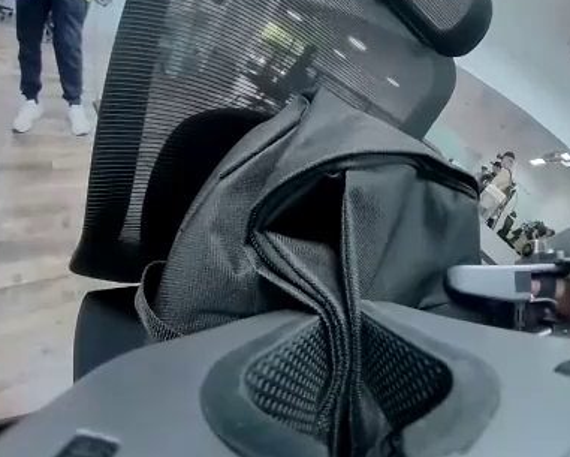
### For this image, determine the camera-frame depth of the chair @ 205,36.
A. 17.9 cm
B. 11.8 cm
A. 17.9 cm

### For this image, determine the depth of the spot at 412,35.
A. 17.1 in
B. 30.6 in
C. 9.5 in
C. 9.5 in

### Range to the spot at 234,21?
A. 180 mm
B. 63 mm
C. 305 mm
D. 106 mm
A. 180 mm

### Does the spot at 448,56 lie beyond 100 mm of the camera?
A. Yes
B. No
A. Yes

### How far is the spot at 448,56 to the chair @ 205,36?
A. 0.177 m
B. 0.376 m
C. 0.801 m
B. 0.376 m

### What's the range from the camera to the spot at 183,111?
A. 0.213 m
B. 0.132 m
A. 0.213 m

